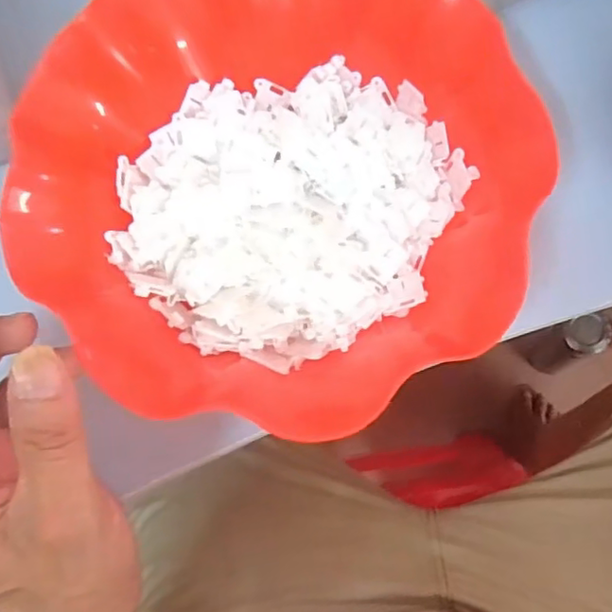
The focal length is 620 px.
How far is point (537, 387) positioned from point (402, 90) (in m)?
0.760

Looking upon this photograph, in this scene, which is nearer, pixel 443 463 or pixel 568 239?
pixel 568 239

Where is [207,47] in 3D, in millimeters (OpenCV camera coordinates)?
(-48, -129, 321)

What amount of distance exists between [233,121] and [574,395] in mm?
795

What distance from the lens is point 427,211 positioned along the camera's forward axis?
298mm

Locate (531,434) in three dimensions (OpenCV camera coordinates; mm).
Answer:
(342, 195, 899)

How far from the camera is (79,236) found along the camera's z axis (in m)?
0.309

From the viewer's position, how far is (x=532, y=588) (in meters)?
0.387

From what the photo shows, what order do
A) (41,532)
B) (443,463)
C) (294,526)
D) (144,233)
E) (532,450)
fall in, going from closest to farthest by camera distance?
1. (41,532)
2. (144,233)
3. (294,526)
4. (443,463)
5. (532,450)

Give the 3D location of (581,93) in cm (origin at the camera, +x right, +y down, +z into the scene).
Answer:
(14.9, -11.5, 32.4)

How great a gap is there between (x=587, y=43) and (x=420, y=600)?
0.347 m

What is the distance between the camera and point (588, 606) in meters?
0.375

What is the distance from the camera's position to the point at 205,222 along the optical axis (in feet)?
1.024

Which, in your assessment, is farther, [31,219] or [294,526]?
[294,526]

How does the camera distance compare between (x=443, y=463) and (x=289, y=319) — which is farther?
(x=443, y=463)

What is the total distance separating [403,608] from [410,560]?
0.106 feet

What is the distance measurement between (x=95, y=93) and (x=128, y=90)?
1.6cm

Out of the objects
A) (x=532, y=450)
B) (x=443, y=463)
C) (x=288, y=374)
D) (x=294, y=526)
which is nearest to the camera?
(x=288, y=374)

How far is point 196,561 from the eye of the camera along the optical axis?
436mm

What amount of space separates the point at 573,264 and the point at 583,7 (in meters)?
0.145

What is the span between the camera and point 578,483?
432 mm

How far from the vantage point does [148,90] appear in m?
0.323

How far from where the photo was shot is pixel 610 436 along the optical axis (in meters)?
0.453
